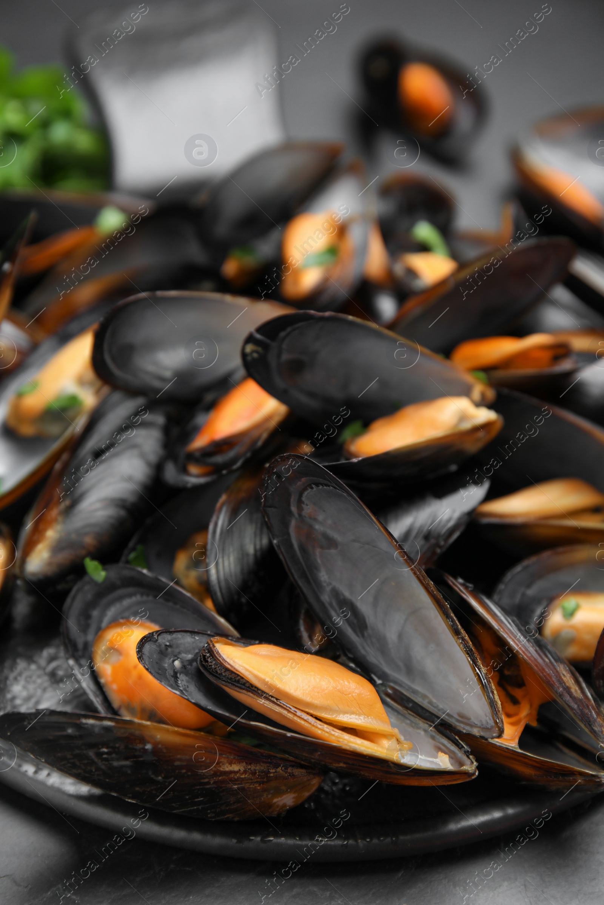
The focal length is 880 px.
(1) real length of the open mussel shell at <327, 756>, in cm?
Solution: 6.2 cm
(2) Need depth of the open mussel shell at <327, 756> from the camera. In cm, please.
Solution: 15.0 cm
